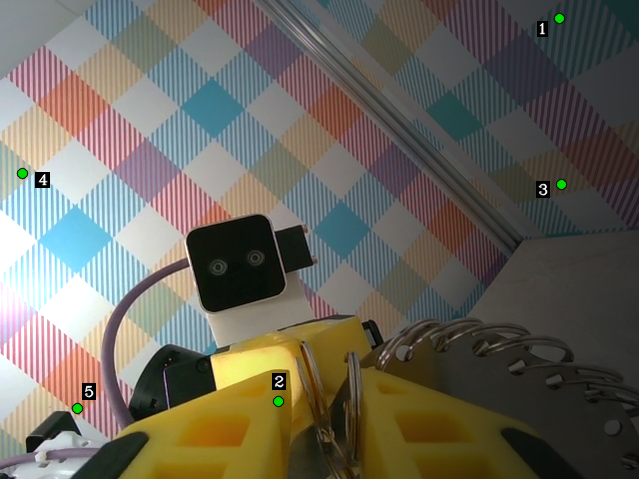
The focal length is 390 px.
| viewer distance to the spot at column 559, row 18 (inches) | 18 |
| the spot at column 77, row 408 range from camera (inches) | 27 |
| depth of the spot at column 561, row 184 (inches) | 26 |
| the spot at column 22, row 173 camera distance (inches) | 27 |
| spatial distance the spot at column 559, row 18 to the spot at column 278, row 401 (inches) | 22 |
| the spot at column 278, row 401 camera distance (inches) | 3 |
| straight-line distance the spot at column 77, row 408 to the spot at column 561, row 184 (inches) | 36 |
